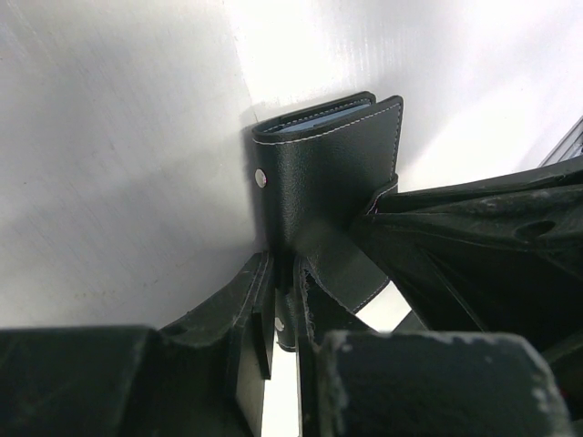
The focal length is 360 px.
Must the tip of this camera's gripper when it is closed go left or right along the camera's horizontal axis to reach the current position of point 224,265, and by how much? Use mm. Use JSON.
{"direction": "left", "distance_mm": 23}

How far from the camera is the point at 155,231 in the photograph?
11.6cm

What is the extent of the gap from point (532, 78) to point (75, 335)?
0.370 meters

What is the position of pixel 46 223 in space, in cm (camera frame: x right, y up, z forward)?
(-6.6, 0.0, 9.4)

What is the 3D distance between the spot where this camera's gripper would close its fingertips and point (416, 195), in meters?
0.063

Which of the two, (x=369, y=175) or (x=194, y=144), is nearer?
(x=194, y=144)

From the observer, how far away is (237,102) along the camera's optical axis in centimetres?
12.0

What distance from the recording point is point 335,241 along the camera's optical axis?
157 millimetres

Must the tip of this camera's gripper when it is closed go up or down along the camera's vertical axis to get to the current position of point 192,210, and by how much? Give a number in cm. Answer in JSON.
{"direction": "up", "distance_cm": 2.0}

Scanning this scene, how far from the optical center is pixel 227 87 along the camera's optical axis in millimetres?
116

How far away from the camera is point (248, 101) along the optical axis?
0.123 m

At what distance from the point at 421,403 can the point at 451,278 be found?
10.6 centimetres

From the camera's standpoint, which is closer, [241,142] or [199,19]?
[199,19]

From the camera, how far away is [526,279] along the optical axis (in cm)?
10.3

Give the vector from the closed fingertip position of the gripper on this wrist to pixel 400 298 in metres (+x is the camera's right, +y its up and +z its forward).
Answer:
(0.083, -0.041, 0.117)

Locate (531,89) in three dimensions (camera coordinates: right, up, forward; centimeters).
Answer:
(20.6, 11.6, 30.8)

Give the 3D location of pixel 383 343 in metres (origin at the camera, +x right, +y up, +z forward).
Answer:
(0.008, -0.011, 0.033)

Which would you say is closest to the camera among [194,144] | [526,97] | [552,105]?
[194,144]

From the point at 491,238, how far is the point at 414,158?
0.114 meters

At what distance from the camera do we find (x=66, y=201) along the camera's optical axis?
95 mm

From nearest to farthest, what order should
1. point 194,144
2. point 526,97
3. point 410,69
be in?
point 194,144 < point 410,69 < point 526,97

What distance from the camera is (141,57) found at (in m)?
0.096

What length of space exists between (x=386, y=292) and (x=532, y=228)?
0.154 meters

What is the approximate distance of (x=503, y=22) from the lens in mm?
230

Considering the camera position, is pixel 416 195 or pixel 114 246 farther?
pixel 416 195

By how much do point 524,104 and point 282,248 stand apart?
0.288 m

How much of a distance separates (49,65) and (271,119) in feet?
0.221
